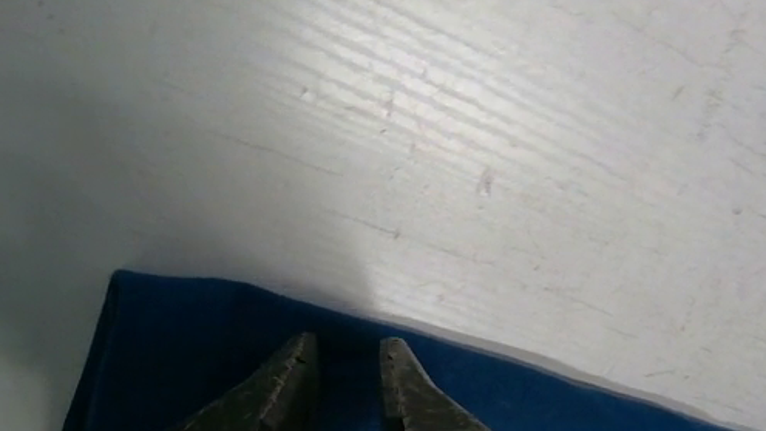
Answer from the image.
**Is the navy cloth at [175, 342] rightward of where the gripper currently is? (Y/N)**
N

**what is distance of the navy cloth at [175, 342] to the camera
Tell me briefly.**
It's 0.152 m away.

